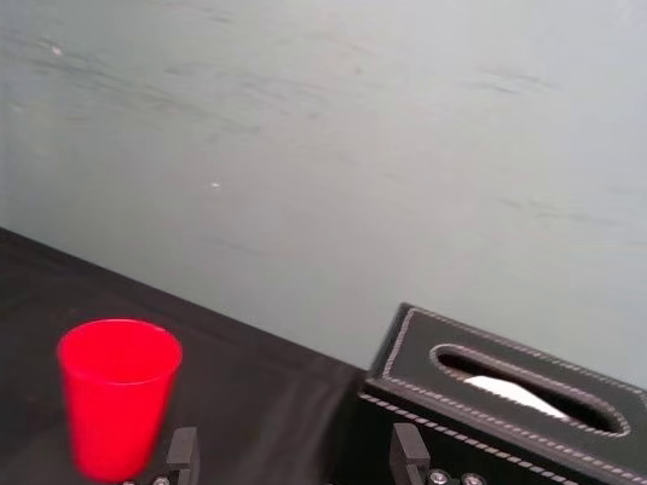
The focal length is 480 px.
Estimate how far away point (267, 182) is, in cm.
72.6
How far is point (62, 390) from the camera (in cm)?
34.2
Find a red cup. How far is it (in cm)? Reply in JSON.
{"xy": [119, 397], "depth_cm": 24.1}
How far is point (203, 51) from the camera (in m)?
0.692
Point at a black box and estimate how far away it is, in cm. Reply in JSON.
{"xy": [502, 445], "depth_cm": 24.2}
